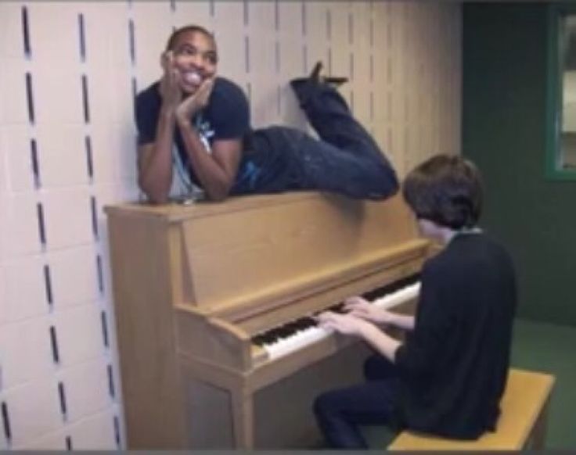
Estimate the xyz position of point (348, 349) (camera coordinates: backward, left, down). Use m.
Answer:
(-2.55, -0.26, 0.53)

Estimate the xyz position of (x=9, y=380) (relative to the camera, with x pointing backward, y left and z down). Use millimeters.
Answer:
(-1665, 781, 429)

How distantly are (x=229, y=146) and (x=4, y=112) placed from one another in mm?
633

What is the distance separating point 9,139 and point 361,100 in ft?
5.76

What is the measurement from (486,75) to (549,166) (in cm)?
66

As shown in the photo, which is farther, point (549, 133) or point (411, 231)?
point (549, 133)

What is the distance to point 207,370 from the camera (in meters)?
1.64

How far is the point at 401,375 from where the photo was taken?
1.53 meters

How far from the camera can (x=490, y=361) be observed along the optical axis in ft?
4.74

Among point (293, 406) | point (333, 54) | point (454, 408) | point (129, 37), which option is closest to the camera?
point (454, 408)

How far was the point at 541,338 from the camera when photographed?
328cm

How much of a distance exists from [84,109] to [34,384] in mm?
829

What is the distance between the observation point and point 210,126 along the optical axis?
1.84 m

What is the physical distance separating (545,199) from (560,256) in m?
0.30

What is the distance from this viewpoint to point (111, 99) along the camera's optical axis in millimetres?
1869

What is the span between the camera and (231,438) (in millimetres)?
1953

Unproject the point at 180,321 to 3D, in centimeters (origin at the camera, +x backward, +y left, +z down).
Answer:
(-166, 30, 26)

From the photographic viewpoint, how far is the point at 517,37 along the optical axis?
313 centimetres

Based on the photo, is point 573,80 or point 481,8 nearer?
point 573,80

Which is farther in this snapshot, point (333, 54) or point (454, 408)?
point (333, 54)

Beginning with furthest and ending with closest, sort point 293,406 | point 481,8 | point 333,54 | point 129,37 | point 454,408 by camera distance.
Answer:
1. point 481,8
2. point 333,54
3. point 293,406
4. point 129,37
5. point 454,408

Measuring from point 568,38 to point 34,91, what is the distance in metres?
2.63

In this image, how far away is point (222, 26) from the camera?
217 cm
